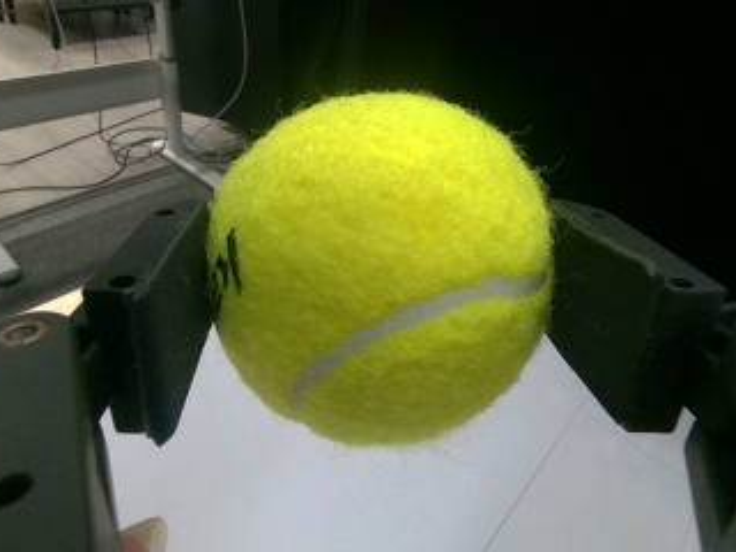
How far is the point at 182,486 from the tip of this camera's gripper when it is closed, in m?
0.27

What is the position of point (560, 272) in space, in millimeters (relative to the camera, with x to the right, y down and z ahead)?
(39, -1, 105)

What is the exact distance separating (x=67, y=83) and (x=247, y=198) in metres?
1.87

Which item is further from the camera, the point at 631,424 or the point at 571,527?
the point at 571,527

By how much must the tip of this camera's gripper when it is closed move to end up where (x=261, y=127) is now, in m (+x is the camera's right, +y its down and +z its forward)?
(-0.434, -0.597, 1.893)

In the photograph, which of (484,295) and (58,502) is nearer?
(58,502)

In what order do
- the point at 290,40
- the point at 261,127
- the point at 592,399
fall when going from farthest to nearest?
the point at 261,127 → the point at 290,40 → the point at 592,399

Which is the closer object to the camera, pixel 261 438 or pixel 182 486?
pixel 182 486

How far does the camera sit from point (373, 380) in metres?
0.08

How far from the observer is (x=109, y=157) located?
6.536 feet

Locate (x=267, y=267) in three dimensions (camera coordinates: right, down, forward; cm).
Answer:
(-1.7, -0.1, 8.4)

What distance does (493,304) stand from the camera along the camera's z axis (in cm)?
8.3

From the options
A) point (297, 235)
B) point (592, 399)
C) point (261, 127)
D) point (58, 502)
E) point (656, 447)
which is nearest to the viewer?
point (58, 502)

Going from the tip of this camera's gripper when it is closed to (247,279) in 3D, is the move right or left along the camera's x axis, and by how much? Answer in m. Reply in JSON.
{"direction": "left", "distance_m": 0.021}

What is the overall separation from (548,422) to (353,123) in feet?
1.21

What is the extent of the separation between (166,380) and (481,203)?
6.0 centimetres

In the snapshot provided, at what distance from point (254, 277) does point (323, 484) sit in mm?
272

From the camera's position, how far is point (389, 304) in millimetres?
78

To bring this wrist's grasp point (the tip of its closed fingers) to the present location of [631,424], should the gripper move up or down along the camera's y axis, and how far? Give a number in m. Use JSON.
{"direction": "down", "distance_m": 0.030}

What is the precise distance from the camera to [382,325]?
0.08 metres

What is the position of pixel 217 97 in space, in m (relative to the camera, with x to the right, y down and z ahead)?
(-0.627, -0.740, 2.038)

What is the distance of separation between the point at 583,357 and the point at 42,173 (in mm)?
2177

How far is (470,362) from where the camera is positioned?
8.3 centimetres

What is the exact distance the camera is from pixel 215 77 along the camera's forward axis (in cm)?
198.7

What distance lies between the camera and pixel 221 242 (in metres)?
0.09

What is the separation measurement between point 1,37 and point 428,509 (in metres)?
3.86

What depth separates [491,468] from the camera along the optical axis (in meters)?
0.35
